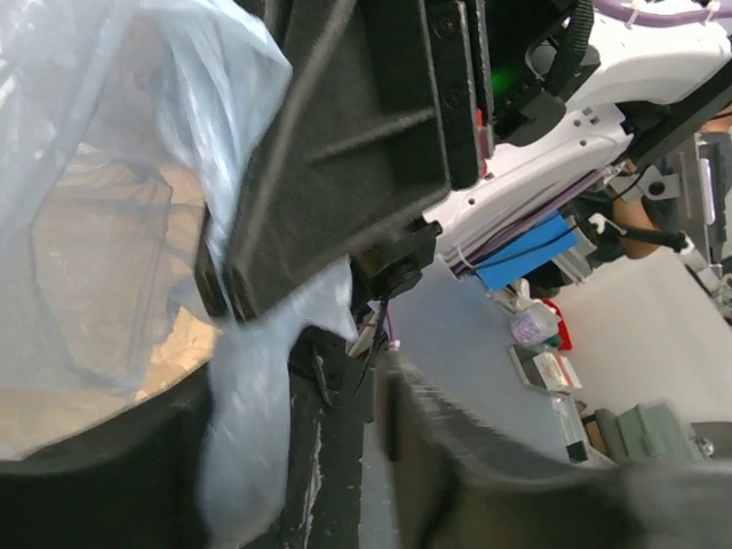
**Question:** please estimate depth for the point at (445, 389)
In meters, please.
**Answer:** 0.590 meters

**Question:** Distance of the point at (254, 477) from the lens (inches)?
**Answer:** 4.1 inches

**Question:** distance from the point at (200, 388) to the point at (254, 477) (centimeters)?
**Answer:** 2.3 centimeters

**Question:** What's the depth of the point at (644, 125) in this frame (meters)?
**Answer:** 0.430 meters

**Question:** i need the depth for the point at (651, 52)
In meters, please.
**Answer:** 0.315 meters

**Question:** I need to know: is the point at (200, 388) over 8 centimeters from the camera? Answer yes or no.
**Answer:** yes

